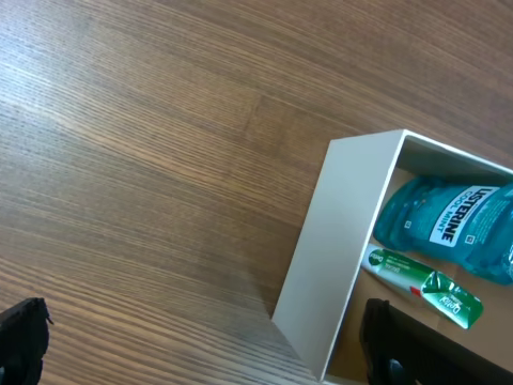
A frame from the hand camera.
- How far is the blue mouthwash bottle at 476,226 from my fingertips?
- approximately 23.7 cm
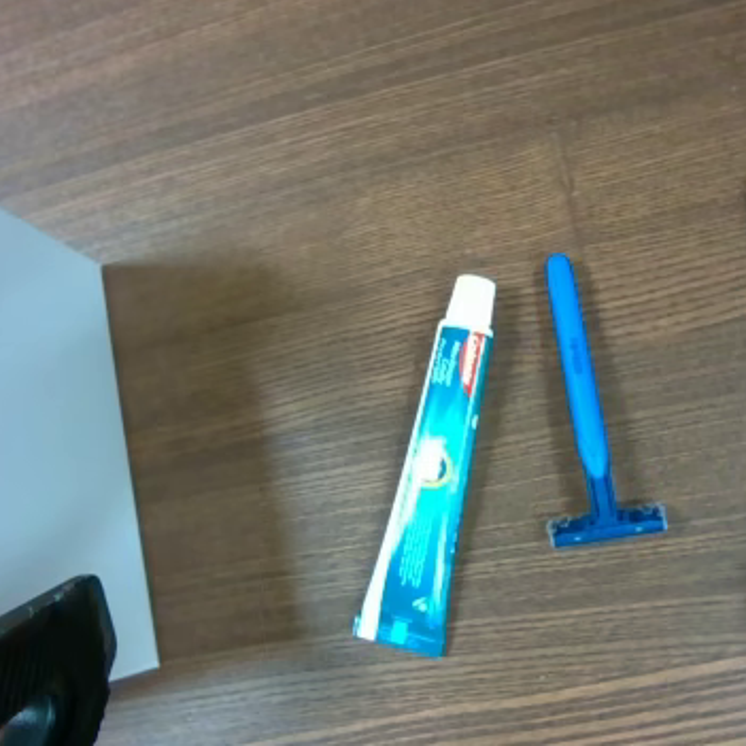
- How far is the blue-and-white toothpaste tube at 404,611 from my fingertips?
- approximately 17.2 cm
